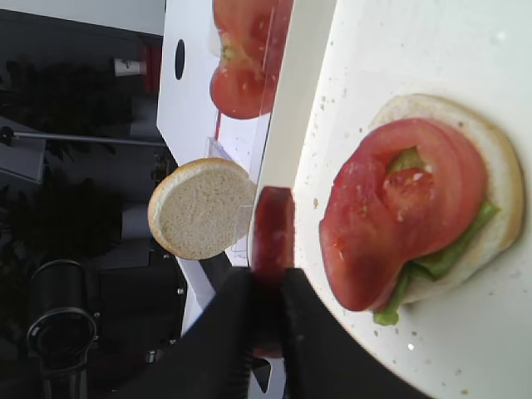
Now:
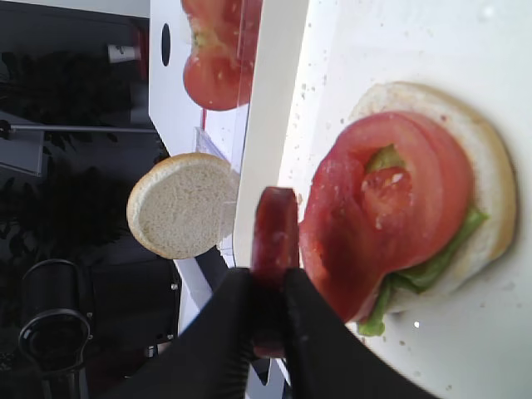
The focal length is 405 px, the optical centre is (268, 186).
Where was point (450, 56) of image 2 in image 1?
[465, 72]
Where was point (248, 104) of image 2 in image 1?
[269, 113]
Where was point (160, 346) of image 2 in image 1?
[160, 351]
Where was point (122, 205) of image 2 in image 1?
[117, 217]
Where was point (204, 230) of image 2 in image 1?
[219, 233]
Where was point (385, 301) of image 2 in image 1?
[401, 290]
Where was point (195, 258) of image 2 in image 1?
[201, 261]
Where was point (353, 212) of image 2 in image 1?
[375, 207]
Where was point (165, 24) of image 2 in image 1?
[180, 40]
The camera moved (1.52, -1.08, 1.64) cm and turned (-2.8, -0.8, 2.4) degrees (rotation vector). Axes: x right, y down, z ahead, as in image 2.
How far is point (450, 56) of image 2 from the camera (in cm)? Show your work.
Match in image 1: (465, 72)
Lens distortion: small
With the camera's turn undone = (465, 72) rotated by (2.8, 0.8, -2.4) degrees = (470, 41)
Parallax in x = 470 - 450 = 20 px
Pixels from centre = 470 - 268 = 202 px
Depth = (focal length × move right - pixels from centre × move ahead) / parallax = (405 × 1.52 - 202 × 1.64) / 20 = (615.6 - 331.28) / 20 = 284.32 / 20 = 14.2 cm
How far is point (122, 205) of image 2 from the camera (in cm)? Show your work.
Match in image 1: (117, 217)
Lens distortion: small
With the camera's turn undone = (117, 217) rotated by (2.8, 0.8, -2.4) degrees = (125, 203)
Parallax in x = 125 - 122 = 3 px, too small to triangulate
Estimated depth ≈ 353.5 cm
